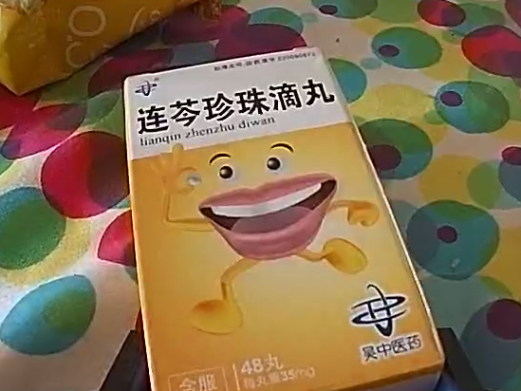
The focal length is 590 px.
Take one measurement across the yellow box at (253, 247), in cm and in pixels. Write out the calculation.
Physical size ~ 5.1 cm
Opposite edges: (138, 271), (393, 220)
Size in the image = sqrt((393 - 138)**2 + (271 - 220)**2) = 260 px
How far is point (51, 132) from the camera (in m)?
0.171
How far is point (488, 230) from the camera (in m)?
0.148
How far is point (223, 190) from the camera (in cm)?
11.9
